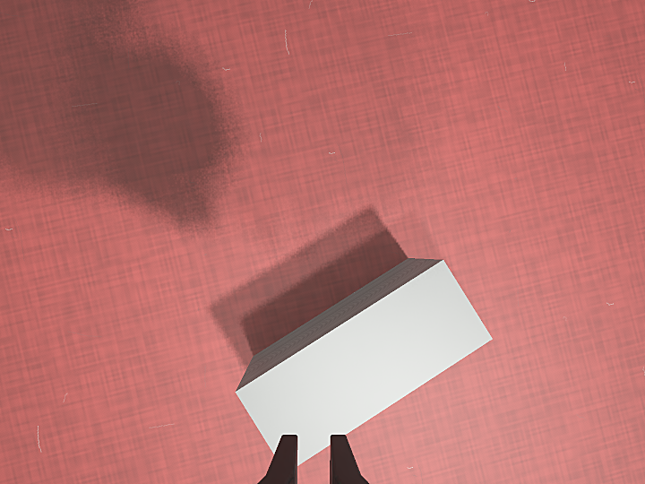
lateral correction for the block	Right
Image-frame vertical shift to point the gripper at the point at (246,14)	Up
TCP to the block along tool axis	0.09 m
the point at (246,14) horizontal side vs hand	Left
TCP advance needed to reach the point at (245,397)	0.09 m
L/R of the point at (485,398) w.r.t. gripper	Right
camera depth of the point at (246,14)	0.26 m
